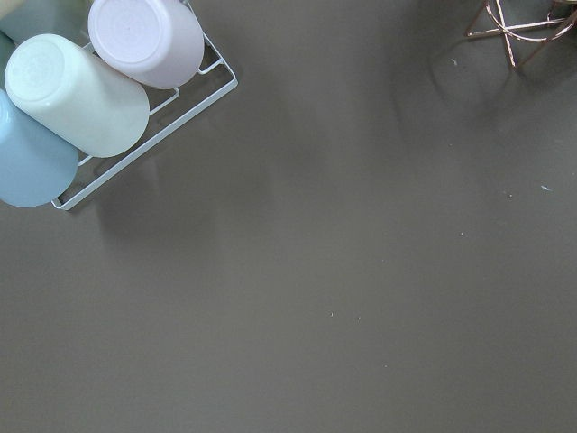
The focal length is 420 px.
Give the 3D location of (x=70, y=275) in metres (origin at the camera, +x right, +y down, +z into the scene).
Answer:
(-0.225, 0.058, 0.432)

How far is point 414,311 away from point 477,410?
10.8cm

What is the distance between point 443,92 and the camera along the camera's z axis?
43.0 cm

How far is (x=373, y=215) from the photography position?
1.382ft

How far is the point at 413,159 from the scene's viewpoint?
0.425 meters

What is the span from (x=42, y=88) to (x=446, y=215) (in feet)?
1.182

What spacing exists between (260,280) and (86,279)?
180 millimetres

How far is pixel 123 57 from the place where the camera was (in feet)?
0.942

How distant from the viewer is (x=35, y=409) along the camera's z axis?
42.0 cm

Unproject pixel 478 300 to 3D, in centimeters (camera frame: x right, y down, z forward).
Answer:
(18.4, 7.9, 40.7)

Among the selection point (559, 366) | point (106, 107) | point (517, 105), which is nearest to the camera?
point (106, 107)

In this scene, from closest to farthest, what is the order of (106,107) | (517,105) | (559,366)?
(106,107)
(559,366)
(517,105)

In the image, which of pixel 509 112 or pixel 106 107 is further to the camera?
pixel 509 112

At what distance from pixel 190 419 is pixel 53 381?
0.478 ft

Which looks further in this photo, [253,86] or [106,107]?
[253,86]

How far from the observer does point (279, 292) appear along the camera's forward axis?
41.8 cm

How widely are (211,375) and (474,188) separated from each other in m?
0.321

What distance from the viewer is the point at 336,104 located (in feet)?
1.428

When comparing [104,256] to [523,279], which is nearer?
[523,279]

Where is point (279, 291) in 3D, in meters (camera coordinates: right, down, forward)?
(-0.010, 0.073, 0.419)

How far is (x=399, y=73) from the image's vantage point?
1.426 ft

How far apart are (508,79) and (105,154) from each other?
15.59 inches

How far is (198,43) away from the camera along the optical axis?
1.112 ft
